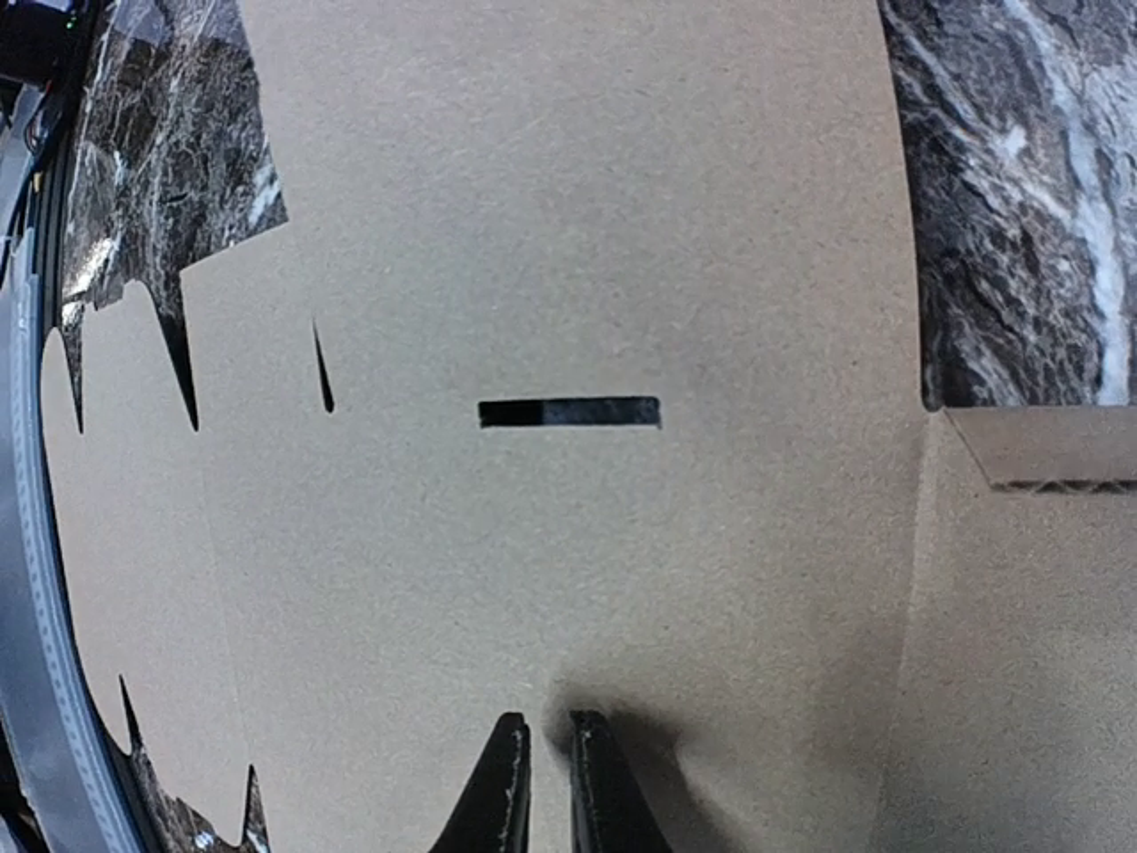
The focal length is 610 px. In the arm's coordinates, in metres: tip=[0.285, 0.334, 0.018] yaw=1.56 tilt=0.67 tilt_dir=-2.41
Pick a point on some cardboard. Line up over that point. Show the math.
Cardboard: at (578, 196)
Going straight down, the gripper lands at: (570, 723)
Gap right in the image ~ 0.003 m
Gap up in the image ~ 0.091 m
Image right, in the arm's axes = (cos(yaw), sin(yaw)) = (cos(1.56), sin(1.56)) = (0.011, 1.000)
Image up, in the arm's axes = (-sin(yaw), cos(yaw)) = (-1.000, 0.011)
Move = gap right * image right + gap up * image up = 0.003 * (0.011, 1.000) + 0.091 * (-1.000, 0.011) = (-0.091, 0.004) m
Target = tip + move = (0.285, 0.334) + (-0.091, 0.004) = (0.194, 0.338) m
Length of the move = sqrt((-0.091)**2 + 0.004**2) = 0.091 m
Lined up before the move (within 0.02 m)? 0.091 >= 0.02, so no
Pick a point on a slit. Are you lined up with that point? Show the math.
Slit: at (565, 409)
Going straight down, the gripper lands at: (570, 723)
Gap right in the image ~ -0.001 m
Gap up in the image ~ 0.055 m
Image right, in the arm's axes = (cos(yaw), sin(yaw)) = (cos(1.56), sin(1.56)) = (0.011, 1.000)
Image up, in the arm's axes = (-sin(yaw), cos(yaw)) = (-1.000, 0.011)
Move = gap right * image right + gap up * image up = -0.001 * (0.011, 1.000) + 0.055 * (-1.000, 0.011) = (-0.055, 0.000) m
Target = tip + move = (0.285, 0.334) + (-0.055, 0.000) = (0.230, 0.334) m
Length of the move = sqrt((-0.055)**2 + 0.000**2) = 0.055 m
Lined up (within 0.02 m)? 0.055 >= 0.02, so no
